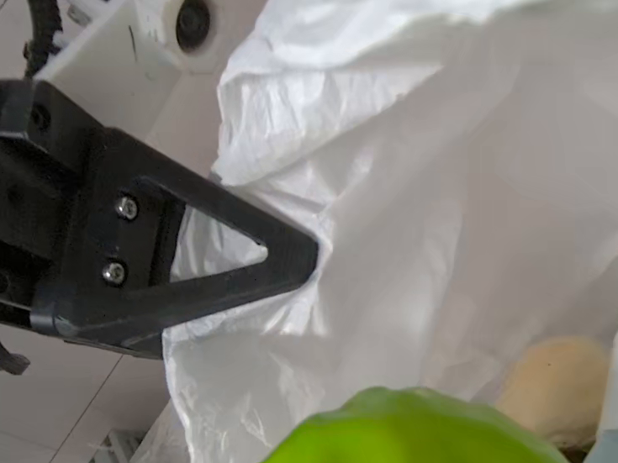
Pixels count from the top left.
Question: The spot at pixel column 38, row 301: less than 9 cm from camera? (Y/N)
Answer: N.

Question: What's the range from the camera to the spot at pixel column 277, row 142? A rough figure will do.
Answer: The spot at pixel column 277, row 142 has a depth from the camera of 18 cm.

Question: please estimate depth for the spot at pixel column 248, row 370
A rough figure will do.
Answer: The distance between the camera and the spot at pixel column 248, row 370 comes out to 21 cm.

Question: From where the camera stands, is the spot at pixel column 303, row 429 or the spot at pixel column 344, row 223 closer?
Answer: The nearer to the camera, of the spot at pixel column 303, row 429 and the spot at pixel column 344, row 223, is the spot at pixel column 303, row 429.

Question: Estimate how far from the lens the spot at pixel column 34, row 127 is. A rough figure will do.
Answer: The distance from the camera to the spot at pixel column 34, row 127 is 18 cm.

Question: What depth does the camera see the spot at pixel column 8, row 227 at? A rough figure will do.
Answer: Looking through the camera, the spot at pixel column 8, row 227 is about 18 cm away.

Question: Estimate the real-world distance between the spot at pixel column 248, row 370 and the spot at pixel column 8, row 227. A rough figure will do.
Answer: Measured in 3D, the distance from the spot at pixel column 248, row 370 to the spot at pixel column 8, row 227 is 8 cm.

